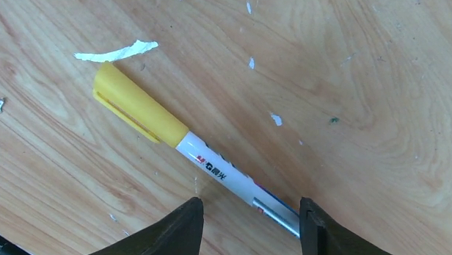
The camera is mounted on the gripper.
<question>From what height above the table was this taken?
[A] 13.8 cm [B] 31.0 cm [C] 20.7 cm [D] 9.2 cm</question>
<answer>A</answer>
